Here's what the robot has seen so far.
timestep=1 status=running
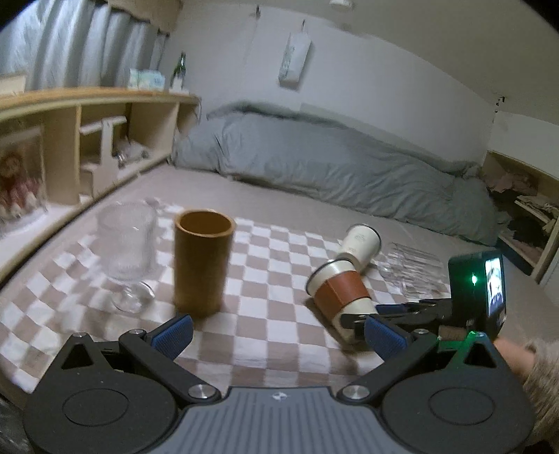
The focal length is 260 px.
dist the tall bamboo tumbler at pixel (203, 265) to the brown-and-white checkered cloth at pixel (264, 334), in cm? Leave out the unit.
12

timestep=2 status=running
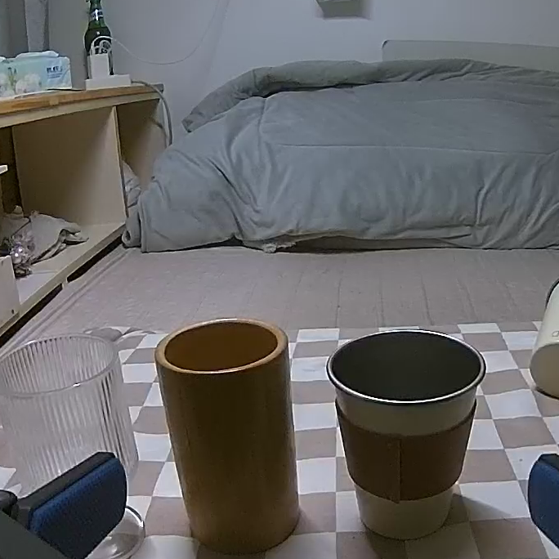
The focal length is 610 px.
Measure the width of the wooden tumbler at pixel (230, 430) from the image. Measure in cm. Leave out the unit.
7

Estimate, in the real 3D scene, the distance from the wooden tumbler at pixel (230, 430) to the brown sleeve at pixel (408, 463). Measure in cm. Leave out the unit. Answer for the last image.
9

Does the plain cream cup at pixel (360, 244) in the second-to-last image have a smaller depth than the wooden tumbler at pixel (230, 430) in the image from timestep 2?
Nope.

